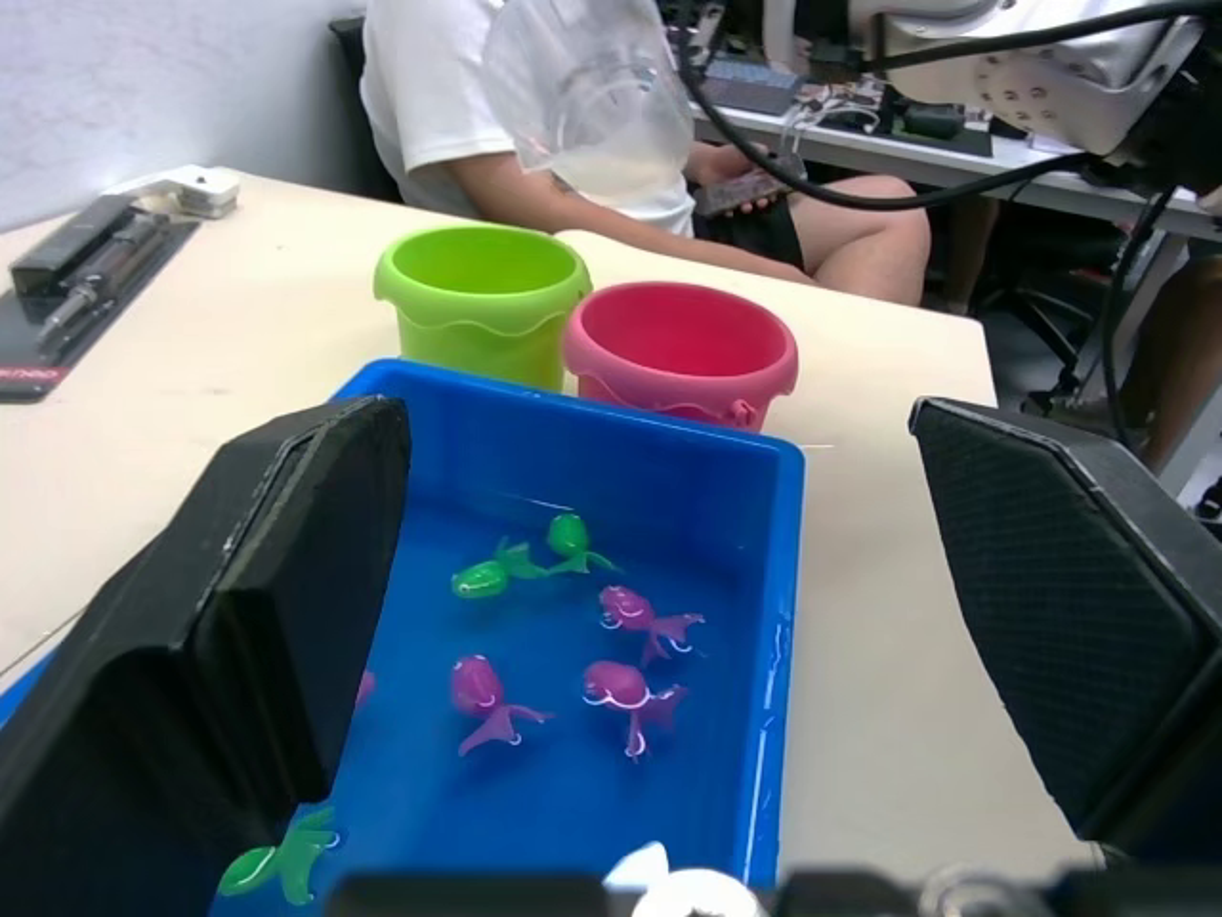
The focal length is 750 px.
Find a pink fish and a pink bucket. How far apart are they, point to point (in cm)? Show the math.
Pink fish: at (478, 692), depth ~ 25.7 cm
Pink bucket: at (690, 352), depth ~ 40.4 cm
Offset across the image ~ 16.4 cm
Depth offset = 40.4 - 25.7 = 14.7 cm
Distance = sqrt(offset across the image**2 + depth offset**2) = sqrt(16.4**2 + 14.7**2) = 22.0 cm
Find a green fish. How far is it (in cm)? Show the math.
Pixel: (482, 581)
Opposite edges: (453, 585), (527, 556)
Span in pixels = sqrt((527 - 453)**2 + (585 - 556)**2) = 79 px
Actual span ~ 3.4 cm
Depth = focal length * actual span / span in pixels = 750 * 3.4 / 79 = 32.3 cm
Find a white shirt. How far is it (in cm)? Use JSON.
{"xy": [422, 94], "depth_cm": 76.5}
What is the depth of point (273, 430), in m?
0.074
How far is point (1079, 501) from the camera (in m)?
0.066
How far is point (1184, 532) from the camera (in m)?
0.062
